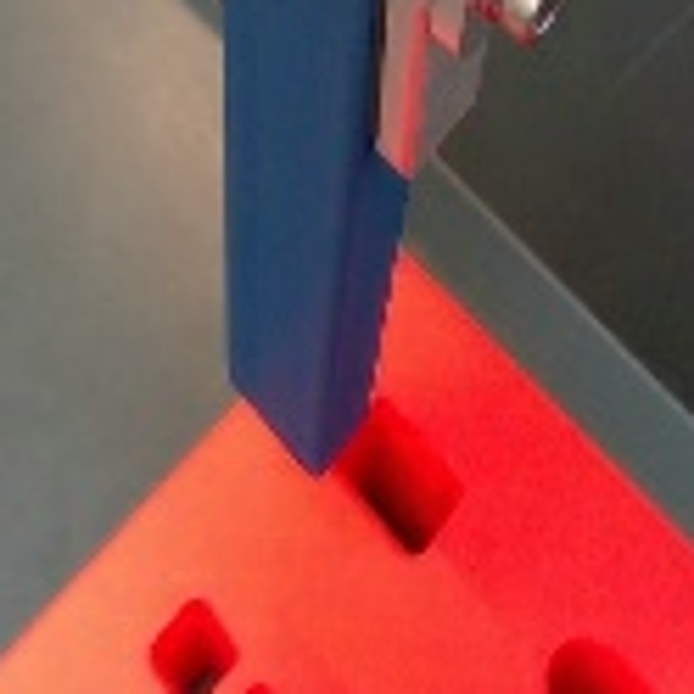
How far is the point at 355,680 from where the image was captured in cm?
24.2

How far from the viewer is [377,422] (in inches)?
11.15

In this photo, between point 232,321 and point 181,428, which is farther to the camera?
point 181,428

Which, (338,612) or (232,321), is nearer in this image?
(232,321)

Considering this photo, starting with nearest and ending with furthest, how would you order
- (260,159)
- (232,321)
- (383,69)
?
(383,69)
(260,159)
(232,321)

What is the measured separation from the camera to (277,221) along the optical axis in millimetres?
172

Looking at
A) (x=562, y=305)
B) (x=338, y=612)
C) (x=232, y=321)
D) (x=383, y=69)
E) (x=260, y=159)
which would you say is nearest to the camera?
(x=383, y=69)

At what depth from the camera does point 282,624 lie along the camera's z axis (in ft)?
0.81

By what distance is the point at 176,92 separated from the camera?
1.277 ft

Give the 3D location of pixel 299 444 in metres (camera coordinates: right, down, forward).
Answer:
(-0.012, 0.017, 0.215)

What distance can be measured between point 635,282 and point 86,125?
234mm

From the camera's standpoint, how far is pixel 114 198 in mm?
362

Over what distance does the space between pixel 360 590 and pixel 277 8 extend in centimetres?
14.6

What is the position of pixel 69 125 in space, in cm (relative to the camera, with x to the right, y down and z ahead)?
(-12.4, -7.4, 37.7)

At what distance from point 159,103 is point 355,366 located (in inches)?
8.81

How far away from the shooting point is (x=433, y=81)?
0.435 ft

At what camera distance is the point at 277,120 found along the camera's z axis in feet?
0.51

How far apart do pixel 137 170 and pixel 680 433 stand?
0.23 metres

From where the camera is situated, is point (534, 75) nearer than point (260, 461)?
No

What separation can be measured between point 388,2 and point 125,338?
0.23m

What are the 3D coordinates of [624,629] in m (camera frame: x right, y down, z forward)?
(0.076, 0.057, 0.253)

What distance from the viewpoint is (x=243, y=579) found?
250mm

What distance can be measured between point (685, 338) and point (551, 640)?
0.12 metres
